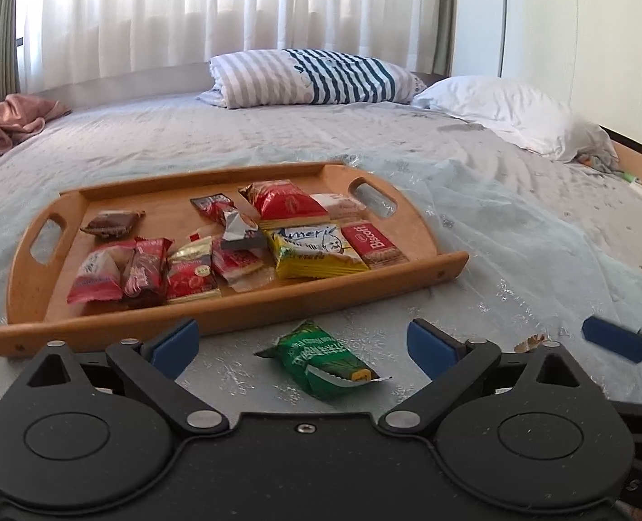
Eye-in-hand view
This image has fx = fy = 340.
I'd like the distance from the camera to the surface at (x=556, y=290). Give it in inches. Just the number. 10.5
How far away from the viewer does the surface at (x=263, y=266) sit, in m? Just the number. 0.255
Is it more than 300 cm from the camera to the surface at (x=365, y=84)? No
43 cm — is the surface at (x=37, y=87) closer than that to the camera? No
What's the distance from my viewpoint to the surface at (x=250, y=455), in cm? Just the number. 5.2
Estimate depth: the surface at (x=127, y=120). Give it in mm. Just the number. 838
